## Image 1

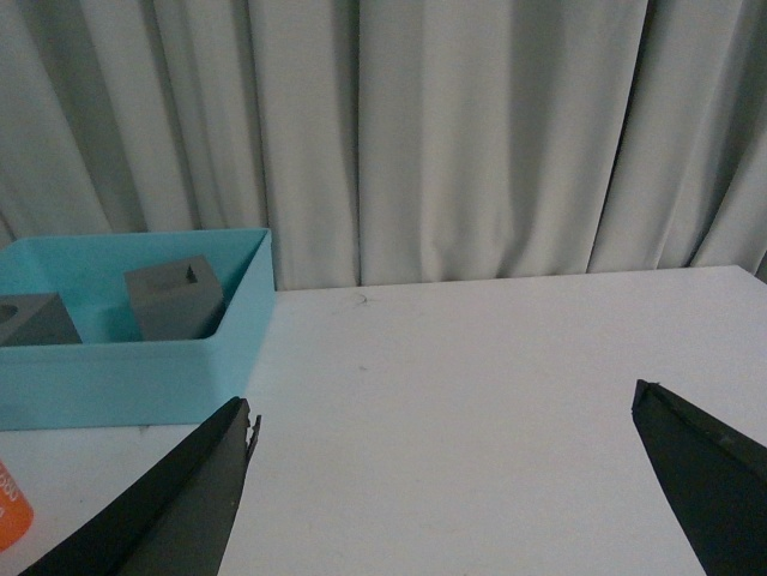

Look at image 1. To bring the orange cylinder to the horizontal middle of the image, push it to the right.
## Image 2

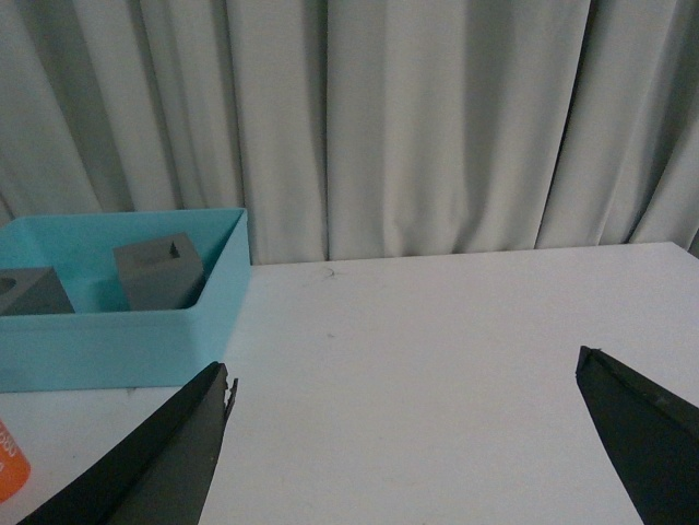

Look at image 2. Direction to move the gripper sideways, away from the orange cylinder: right.
